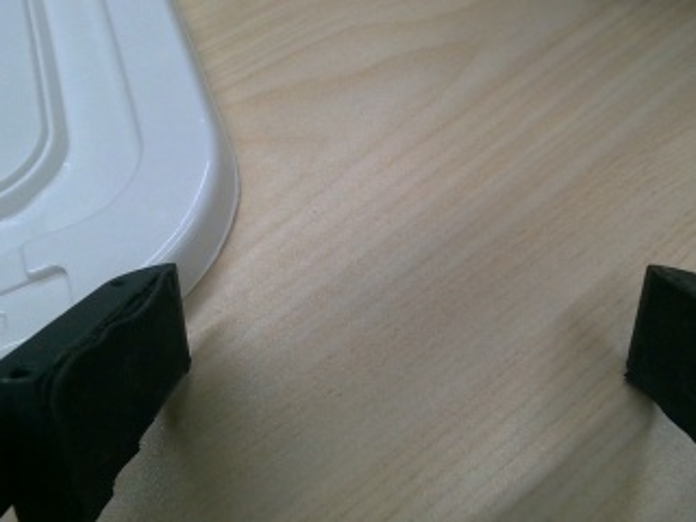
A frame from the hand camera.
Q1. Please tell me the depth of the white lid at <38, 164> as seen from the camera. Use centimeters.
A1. 11.3 cm.

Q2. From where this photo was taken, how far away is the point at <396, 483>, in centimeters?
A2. 8.9 cm.

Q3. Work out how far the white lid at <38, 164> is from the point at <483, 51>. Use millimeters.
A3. 122 mm.

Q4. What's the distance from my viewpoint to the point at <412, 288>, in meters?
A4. 0.106 m.

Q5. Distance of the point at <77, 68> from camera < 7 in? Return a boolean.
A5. True

